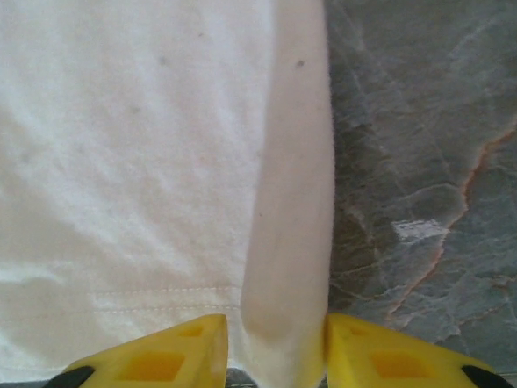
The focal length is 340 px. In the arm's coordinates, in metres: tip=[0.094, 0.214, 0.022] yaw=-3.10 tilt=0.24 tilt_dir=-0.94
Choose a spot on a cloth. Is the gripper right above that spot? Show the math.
Cloth: pixel (161, 134)
Spot straight below the gripper: (278, 323)
Error right in the image ≈ -0.033 m
Error up in the image ≈ 0.051 m
Image right, in the arm's axes = (cos(yaw), sin(yaw)) = (cos(-3.10), sin(-3.10)) = (-0.999, -0.042)
Image up, in the arm's axes = (-sin(yaw), cos(yaw)) = (0.042, -0.999)
Move = error right · image right + error up · image up = -0.033 · (-0.999, -0.042) + 0.051 · (0.042, -0.999) = (0.035, -0.050) m
Target = tip + move = (0.094, 0.214) + (0.035, -0.050) = (0.129, 0.164) m
Length of the move = √(0.035² + (-0.050)²) = 0.061 m
Lined up (within 0.02 m)? 0.061 ≥ 0.02, so no
